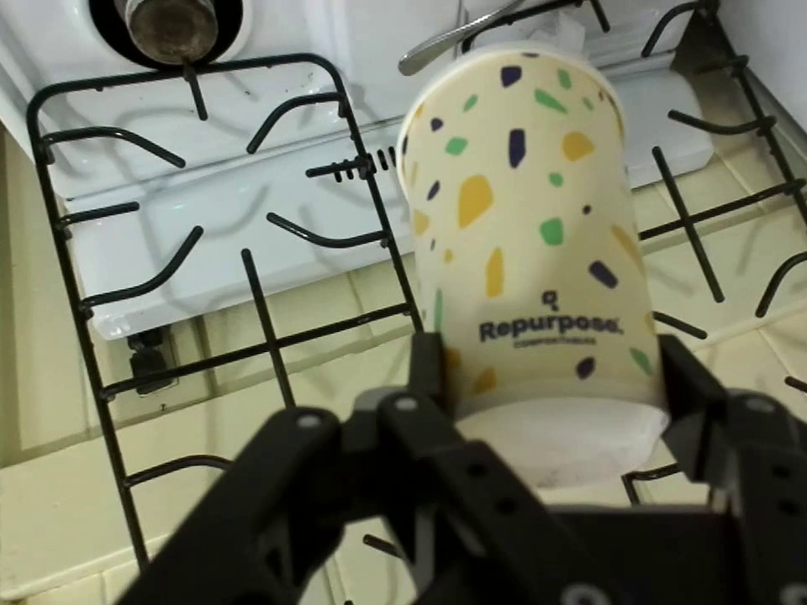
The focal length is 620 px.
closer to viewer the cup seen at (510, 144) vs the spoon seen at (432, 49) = cup
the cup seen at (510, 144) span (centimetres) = 13.0
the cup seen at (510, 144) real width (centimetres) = 5.9
